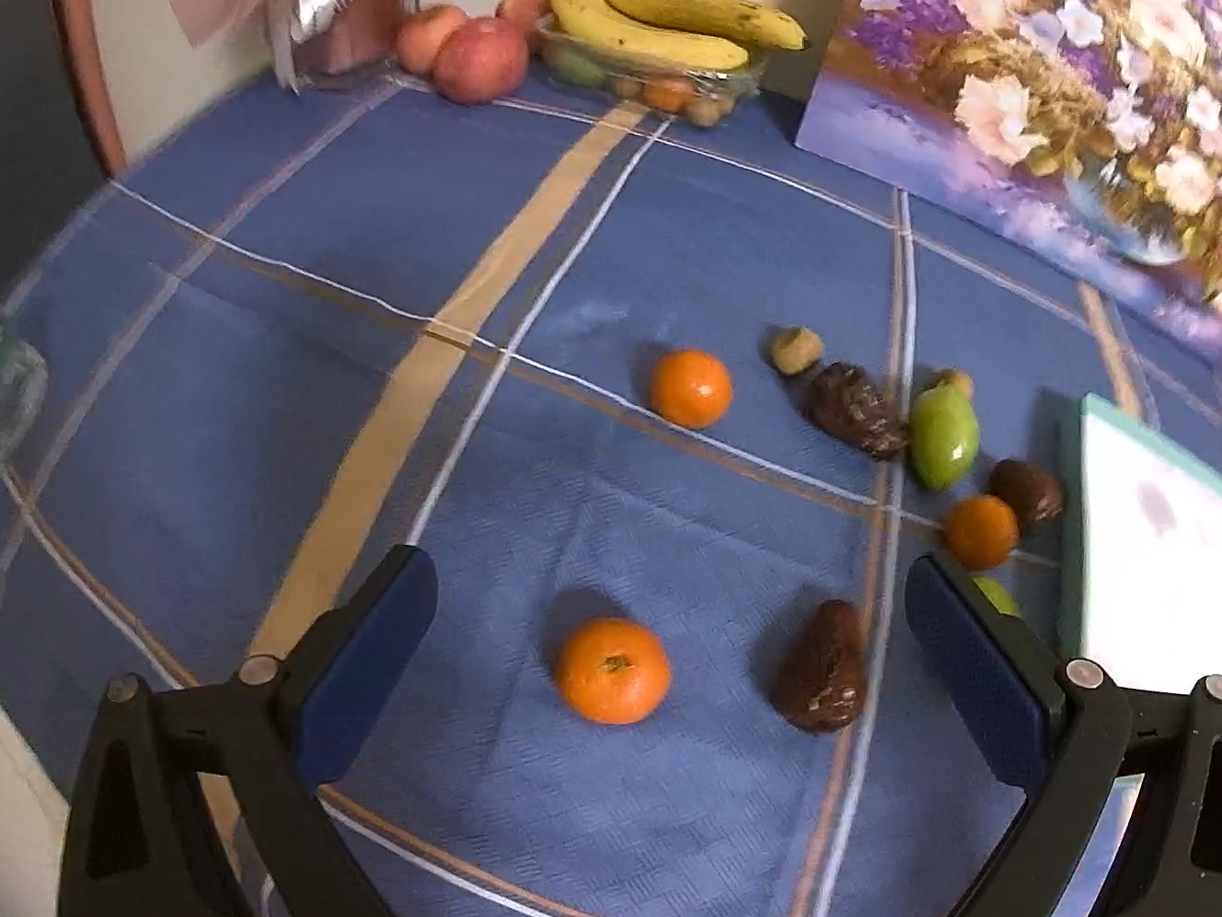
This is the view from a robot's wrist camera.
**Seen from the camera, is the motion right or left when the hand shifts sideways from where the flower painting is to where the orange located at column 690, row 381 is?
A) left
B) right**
A) left

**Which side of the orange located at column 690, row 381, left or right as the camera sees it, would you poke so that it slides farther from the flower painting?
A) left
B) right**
B) right

